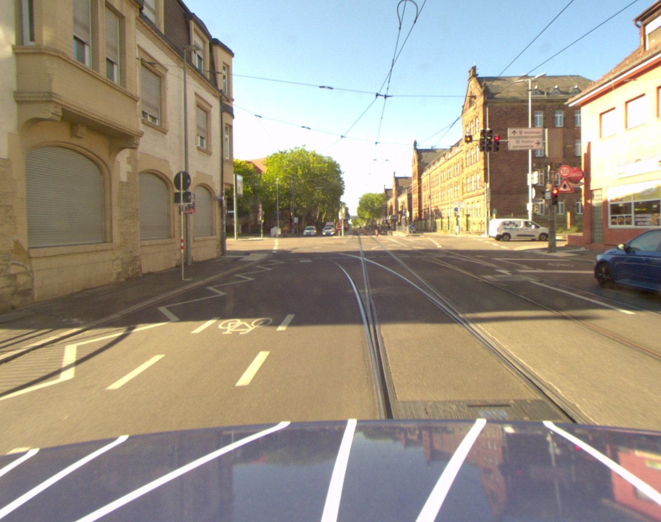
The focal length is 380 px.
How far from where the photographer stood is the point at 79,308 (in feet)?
28.2

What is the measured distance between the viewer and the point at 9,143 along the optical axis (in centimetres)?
764

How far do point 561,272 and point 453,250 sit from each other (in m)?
9.52

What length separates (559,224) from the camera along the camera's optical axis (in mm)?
45724

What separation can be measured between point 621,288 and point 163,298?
10.2 metres

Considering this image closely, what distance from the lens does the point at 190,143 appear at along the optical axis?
16139 millimetres

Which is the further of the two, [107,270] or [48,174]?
[107,270]

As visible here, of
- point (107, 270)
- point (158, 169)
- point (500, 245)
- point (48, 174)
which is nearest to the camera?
point (48, 174)

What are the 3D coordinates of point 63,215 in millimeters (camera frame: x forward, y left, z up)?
(9359, 6265, 1102)

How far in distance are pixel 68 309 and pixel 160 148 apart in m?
7.33

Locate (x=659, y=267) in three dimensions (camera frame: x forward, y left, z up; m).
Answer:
(6.49, -5.91, -0.11)

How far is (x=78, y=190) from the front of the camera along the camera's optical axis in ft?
32.1

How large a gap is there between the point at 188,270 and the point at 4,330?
25.2ft

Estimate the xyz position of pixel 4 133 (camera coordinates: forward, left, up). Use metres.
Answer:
(7.50, 6.19, 2.46)

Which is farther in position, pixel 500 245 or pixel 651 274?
pixel 500 245

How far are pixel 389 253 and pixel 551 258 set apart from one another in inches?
294

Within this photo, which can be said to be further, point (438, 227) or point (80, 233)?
point (438, 227)

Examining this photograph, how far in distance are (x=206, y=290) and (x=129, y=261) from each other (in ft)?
9.20

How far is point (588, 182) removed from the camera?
17519 mm

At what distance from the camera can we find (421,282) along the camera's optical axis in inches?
398

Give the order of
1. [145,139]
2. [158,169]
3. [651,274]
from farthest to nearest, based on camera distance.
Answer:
[158,169] → [145,139] → [651,274]

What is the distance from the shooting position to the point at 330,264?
51.4ft

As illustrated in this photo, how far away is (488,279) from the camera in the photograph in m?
10.3
